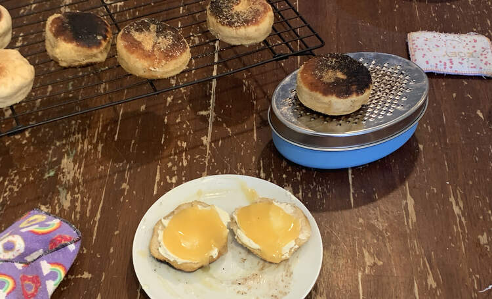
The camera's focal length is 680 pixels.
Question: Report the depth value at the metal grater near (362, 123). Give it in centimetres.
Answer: 75.8 cm.

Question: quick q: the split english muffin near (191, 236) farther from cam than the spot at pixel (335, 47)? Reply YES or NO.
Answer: NO.

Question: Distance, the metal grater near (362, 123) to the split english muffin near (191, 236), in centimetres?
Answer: 22.8 cm.

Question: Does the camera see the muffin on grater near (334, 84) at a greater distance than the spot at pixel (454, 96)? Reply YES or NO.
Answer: NO.

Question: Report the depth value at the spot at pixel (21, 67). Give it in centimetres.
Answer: 75.7 cm.

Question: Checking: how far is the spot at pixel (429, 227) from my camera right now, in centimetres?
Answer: 75.8 cm.

